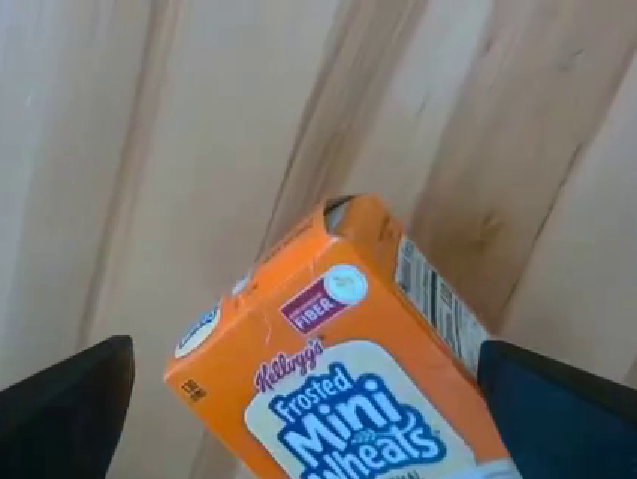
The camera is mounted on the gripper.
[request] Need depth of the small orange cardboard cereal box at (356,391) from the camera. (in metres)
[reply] 0.107 m.
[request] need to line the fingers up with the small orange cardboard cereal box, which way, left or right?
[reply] Right.
